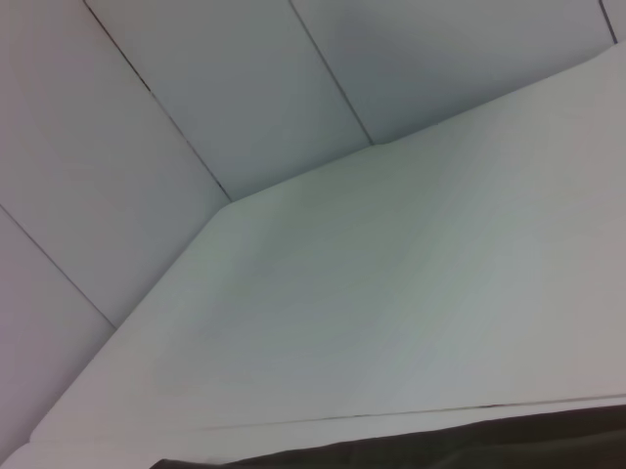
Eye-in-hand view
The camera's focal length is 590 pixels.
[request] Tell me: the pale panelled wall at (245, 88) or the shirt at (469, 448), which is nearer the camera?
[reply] the shirt
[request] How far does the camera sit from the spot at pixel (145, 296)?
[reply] about 42.1 inches
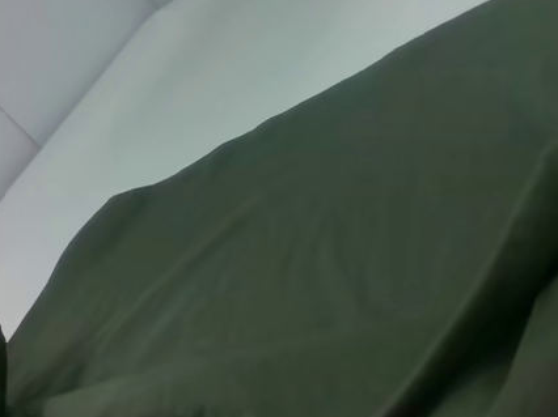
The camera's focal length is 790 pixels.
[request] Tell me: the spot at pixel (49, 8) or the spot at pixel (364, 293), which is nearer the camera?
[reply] the spot at pixel (364, 293)
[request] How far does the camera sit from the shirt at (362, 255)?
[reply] about 16.4 inches
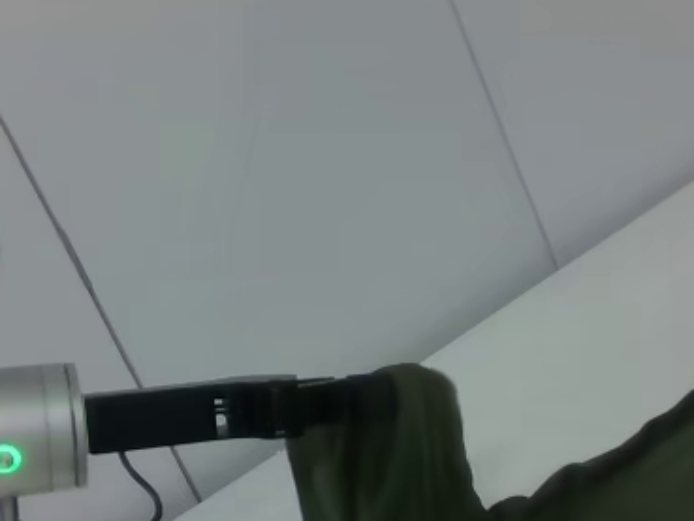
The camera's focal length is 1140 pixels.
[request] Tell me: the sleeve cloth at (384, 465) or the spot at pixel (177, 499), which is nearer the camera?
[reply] the sleeve cloth at (384, 465)
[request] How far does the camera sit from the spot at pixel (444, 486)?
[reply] about 21.9 inches
